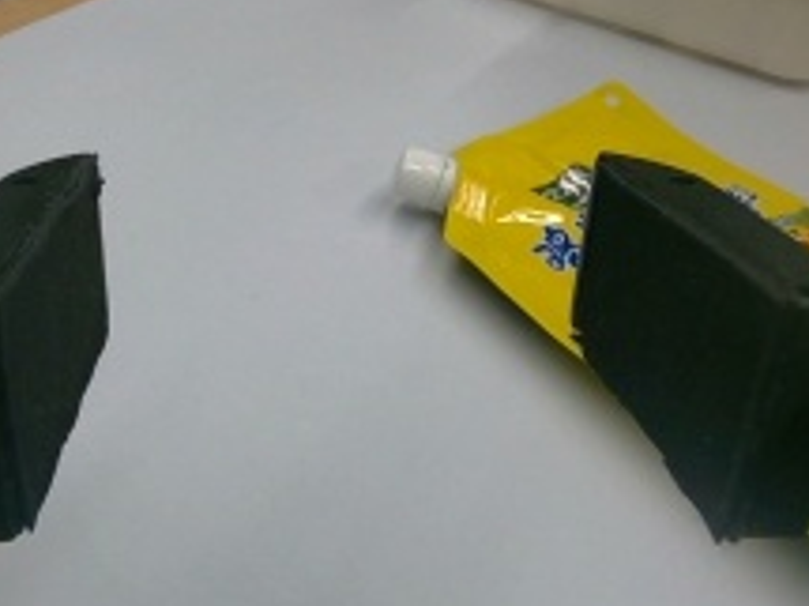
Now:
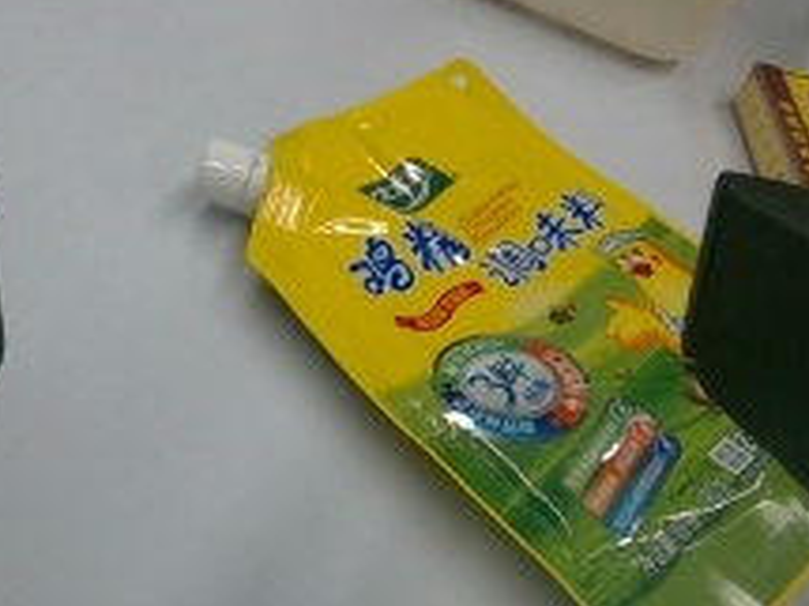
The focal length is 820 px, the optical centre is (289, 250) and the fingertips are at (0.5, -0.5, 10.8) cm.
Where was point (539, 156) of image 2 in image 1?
[692, 159]
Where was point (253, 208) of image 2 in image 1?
[445, 204]
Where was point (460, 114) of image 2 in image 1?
[615, 128]
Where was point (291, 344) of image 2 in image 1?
[489, 312]
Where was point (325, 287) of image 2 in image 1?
[514, 265]
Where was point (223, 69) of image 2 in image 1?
[400, 100]
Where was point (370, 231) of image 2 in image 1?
[547, 220]
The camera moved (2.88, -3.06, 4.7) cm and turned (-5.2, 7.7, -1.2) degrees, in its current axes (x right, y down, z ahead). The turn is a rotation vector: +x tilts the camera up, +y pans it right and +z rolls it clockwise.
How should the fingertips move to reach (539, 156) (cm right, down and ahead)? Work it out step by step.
Same point in image 1: (692, 159)
Lens distortion: small
Without the rotation = (692, 159) rotated by (5.2, -7.7, 1.2) degrees = (570, 97)
Parallax in y = 97 − 156 = -59 px
Pixels from centre = 97 − 250 = -153 px
Depth = (focal length × move down − pixels from centre × move ahead) ÷ parallax = (820 × (-3.06) − (-153) × 4.7) ÷ (-59) = (-2509.2 − (-719.1)) ÷ (-59) = -1790.1 ÷ (-59) = 30.3 cm
Right of the camera = (x − centre x) × depth ÷ focal length = (539 − 289) × 30.3 ÷ 820 = 9.2 cm
Down from the camera = (y − centre y) × depth ÷ focal length = (156 − 250) × 30.3 ÷ 820 = -3.5 cm
From the fingertips = (right, down, depth) − fingertips = (9.2, -3.5, 30.3) − (0.5, -0.5, 10.8) = (8.7, -3.0, 19.5) cm
Between the fingers? no
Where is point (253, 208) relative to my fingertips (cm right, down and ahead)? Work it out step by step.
Same point in image 1: (445, 204)
Lens distortion: small
Without the rotation = (445, 204) rotated by (5.2, -7.7, 1.2) degrees = (336, 132)
Parallax in x = 336 − 253 = 83 px
Pixels from centre = 336 − 289 = 47 px
Depth = (focal length × move right − pixels from centre × move ahead) ÷ parallax = (820 × 2.88 − 47 × 4.7) ÷ 83 = (2361.6 − 220.9) ÷ 83 = 2140.7 ÷ 83 = 25.8 cm
Right of the camera = (x − centre x) × depth ÷ focal length = (253 − 289) × 25.8 ÷ 820 = -1.1 cm
Down from the camera = (y − centre y) × depth ÷ focal length = (208 − 250) × 25.8 ÷ 820 = -1.3 cm
From the fingertips = (right, down, depth) − fingertips = (-1.1, -1.3, 25.8) − (0.5, -0.5, 10.8) = (-1.6, -0.8, 15.0) cm
Between the fingers? no
